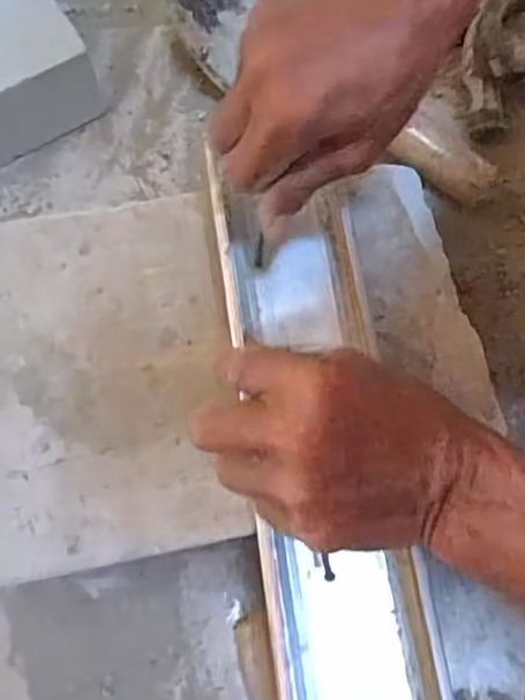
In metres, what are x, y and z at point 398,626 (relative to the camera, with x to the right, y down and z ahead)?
(0.066, 0.129, 0.344)

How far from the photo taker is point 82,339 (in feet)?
1.226

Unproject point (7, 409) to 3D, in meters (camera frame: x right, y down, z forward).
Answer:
(-0.134, 0.029, 0.361)

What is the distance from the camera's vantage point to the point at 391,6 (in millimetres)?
265

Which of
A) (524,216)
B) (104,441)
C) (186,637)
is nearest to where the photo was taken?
(104,441)

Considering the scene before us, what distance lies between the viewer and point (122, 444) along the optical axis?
14.12 inches

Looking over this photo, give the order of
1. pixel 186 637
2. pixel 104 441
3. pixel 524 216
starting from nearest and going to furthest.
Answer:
pixel 104 441, pixel 186 637, pixel 524 216

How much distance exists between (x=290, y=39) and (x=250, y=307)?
0.495 feet

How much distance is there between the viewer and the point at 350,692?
1.120 feet

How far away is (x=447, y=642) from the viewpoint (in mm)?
412

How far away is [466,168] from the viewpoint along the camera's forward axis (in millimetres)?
455

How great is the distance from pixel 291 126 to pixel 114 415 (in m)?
0.182

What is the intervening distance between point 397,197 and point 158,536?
9.27 inches

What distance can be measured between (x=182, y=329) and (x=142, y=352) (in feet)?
0.083

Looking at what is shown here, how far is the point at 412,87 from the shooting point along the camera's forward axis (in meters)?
0.275

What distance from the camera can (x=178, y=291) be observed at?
15.03 inches

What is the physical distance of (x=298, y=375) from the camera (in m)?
0.275

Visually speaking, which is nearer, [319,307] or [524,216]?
[319,307]

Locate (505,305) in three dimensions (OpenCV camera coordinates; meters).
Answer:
(0.171, -0.035, 0.469)

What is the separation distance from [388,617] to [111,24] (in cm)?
47.6

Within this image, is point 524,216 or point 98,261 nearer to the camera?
point 98,261

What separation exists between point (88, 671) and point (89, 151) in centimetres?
34.0
